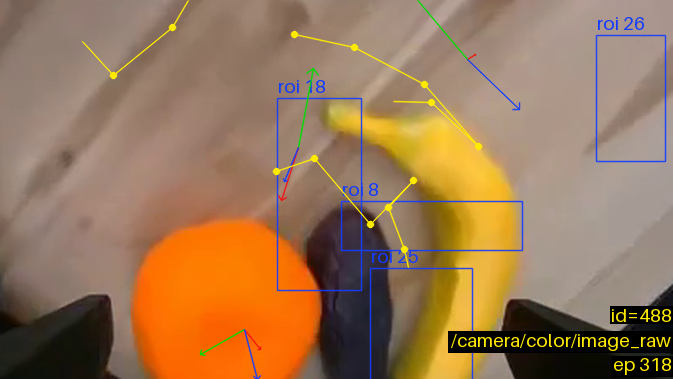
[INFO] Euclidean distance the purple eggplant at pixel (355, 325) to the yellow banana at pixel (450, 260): 55 mm
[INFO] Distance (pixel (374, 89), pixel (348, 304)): 100 mm
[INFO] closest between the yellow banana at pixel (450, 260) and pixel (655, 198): the yellow banana at pixel (450, 260)
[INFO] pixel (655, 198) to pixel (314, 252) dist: 213 mm
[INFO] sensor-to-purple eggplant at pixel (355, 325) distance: 253 mm
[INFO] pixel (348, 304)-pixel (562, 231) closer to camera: pixel (348, 304)
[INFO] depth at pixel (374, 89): 248 mm
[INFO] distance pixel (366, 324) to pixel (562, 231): 135 mm
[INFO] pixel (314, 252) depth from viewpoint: 255 mm
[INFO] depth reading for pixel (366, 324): 255 mm
